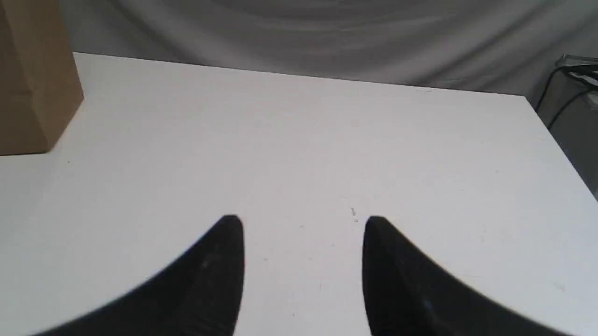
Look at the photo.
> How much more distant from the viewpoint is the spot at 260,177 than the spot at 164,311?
Approximately 38.2 centimetres
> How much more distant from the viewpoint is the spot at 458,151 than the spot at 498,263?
Approximately 14.6 centimetres
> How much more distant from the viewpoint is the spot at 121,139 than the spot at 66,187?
Approximately 7.5 centimetres
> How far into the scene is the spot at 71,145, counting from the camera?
Approximately 47.7 centimetres
